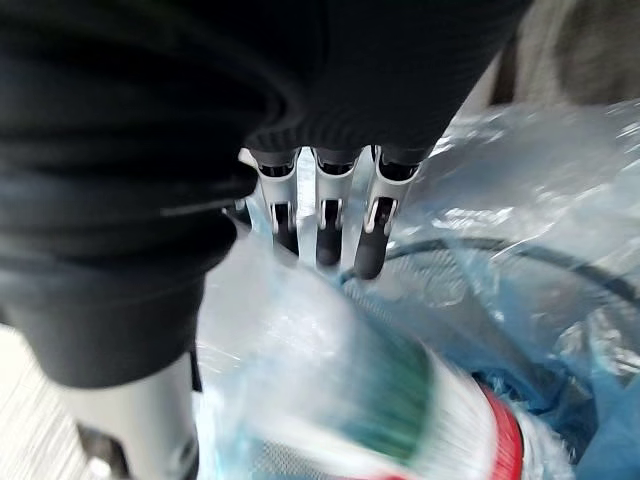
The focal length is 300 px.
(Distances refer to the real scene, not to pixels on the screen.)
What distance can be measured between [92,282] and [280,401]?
0.097 metres

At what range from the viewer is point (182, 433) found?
71mm

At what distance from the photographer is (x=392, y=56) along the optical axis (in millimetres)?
62

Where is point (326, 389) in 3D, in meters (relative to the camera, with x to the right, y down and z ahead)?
(0.007, 0.057, 0.126)

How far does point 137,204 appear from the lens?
0.160 feet

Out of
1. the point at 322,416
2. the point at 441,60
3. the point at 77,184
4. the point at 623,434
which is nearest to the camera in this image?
the point at 77,184

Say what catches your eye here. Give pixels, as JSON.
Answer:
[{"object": "bottle", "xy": [381, 400]}]

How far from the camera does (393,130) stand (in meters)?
0.088

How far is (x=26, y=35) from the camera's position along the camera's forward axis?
35 mm

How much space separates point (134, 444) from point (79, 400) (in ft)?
0.049

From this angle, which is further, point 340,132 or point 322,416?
point 322,416

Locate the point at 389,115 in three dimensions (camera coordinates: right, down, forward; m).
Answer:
(0.021, -0.037, 0.080)

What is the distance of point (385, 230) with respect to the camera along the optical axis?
14.3 cm

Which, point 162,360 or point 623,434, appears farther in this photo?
point 623,434

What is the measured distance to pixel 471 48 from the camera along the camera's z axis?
6.3 cm

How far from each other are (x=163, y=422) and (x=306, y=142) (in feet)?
0.251

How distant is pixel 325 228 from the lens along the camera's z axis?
0.143m

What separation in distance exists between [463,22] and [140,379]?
0.308 ft
